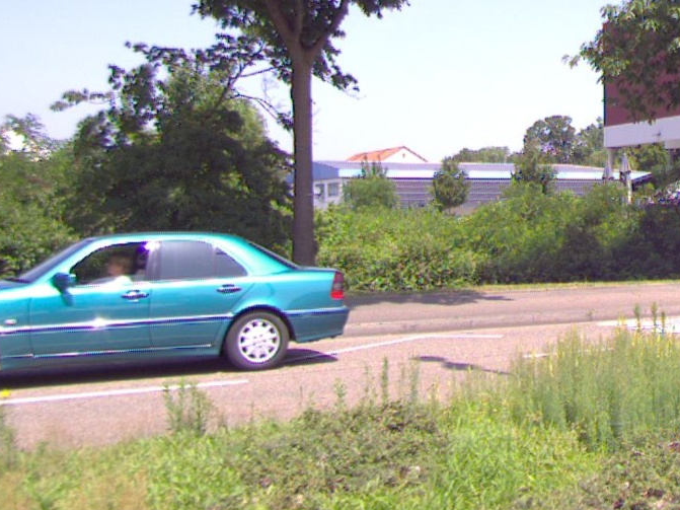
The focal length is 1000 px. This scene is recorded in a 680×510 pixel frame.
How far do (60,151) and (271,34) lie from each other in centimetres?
1045

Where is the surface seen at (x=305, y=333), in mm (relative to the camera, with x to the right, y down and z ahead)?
(-312, 784, 11020)

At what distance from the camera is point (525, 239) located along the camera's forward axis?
101ft

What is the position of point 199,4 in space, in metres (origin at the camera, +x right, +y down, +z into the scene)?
(-2.08, -3.71, 16.10)

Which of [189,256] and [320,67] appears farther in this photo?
[320,67]

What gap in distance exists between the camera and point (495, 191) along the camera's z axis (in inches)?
1408

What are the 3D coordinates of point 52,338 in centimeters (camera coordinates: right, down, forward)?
(-258, 72, 1041)

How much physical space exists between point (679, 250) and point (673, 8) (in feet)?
31.9

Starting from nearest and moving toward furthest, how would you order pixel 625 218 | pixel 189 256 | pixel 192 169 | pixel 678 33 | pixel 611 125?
pixel 189 256 → pixel 678 33 → pixel 192 169 → pixel 625 218 → pixel 611 125

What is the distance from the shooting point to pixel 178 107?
21.9 m

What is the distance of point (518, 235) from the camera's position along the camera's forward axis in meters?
30.8

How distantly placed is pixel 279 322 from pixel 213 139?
401 inches

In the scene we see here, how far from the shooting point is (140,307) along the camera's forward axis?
34.7ft

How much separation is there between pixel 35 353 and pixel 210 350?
2.15 metres

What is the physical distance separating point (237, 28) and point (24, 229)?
6588mm

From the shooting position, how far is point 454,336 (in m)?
12.3

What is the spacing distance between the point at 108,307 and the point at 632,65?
13338 mm

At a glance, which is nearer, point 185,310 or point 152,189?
point 185,310

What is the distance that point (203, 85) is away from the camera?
908 inches

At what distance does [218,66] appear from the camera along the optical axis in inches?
874

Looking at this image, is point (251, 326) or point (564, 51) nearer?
point (251, 326)

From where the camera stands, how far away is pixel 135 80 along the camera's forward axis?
2118cm

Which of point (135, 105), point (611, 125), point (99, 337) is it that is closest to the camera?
point (99, 337)
